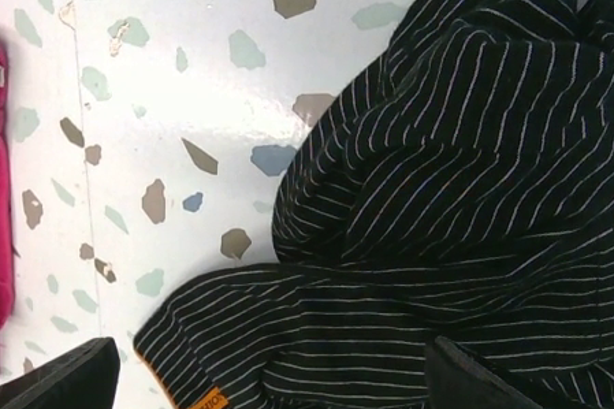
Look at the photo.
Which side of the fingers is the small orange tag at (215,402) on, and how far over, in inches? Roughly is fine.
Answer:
Around 1 inch to the left.
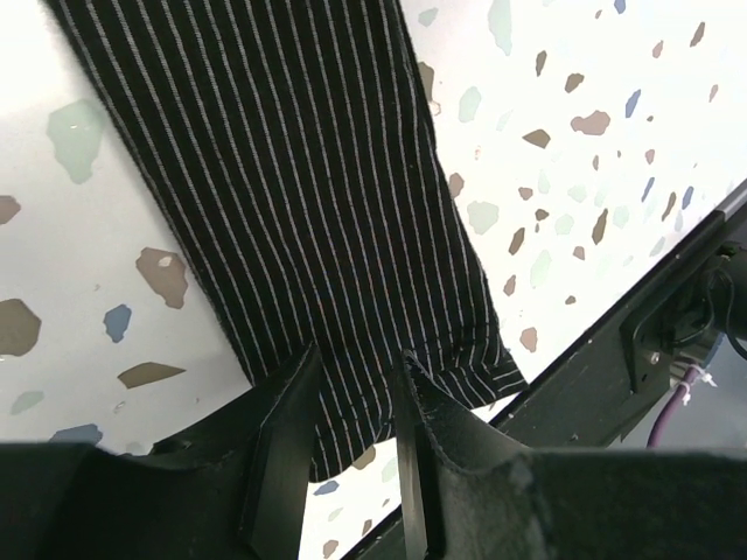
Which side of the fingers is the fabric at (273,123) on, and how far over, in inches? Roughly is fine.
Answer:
Around 1 inch to the left.
